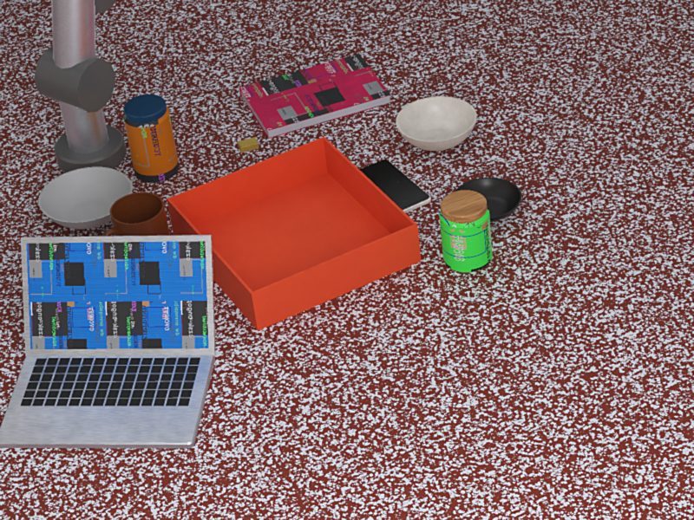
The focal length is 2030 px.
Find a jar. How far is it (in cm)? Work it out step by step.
Pixel: (151, 139)
Edges: (142, 94), (159, 182)
Apparent size = sqrt((159 - 142)^2 + (182 - 94)^2) = 90 px
Physical size ≈ 15.6 cm
Depth = focal length * physical size / apparent size = 2030 * 15.6 / 90 = 351.9 cm
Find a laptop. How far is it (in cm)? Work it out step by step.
Pixel: (114, 342)
Edges: (25, 340), (214, 342)
Apparent size = sqrt((214 - 25)^2 + (342 - 340)^2) = 189 px
Physical size ≈ 30.4 cm
Depth = focal length * physical size / apparent size = 2030 * 30.4 / 189 = 326.5 cm
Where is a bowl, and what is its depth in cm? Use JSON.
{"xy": [83, 197], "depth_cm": 354.5}
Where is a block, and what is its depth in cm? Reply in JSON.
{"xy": [248, 145], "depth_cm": 361.2}
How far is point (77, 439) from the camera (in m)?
3.035
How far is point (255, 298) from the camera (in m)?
3.179
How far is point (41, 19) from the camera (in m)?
4.065
